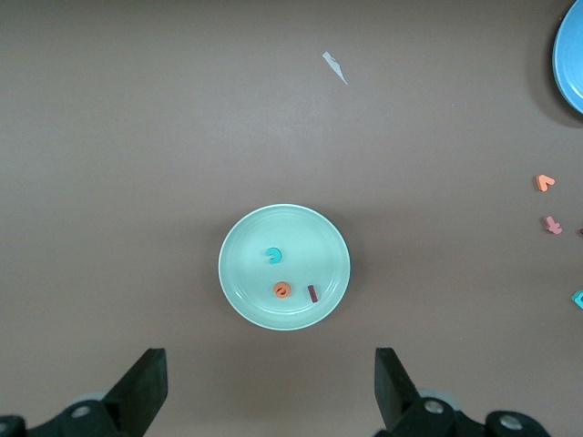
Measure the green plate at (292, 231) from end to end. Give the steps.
Physical size ≈ 19.5 cm
Opposite edges: (219, 267), (349, 267)
Size in pixels = 349 - 219 = 130 px
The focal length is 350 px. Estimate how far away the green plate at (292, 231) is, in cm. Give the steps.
Distance from the camera = focal length · physical size / size in pixels = 350 · 19.5 / 130 = 52.5 cm
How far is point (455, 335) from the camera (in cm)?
57.6
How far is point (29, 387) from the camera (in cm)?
58.1
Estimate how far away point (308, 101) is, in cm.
51.2
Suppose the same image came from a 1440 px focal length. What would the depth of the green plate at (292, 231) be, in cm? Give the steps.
Distance from the camera = focal length · physical size / size in pixels = 1440 · 19.5 / 130 = 216.0 cm
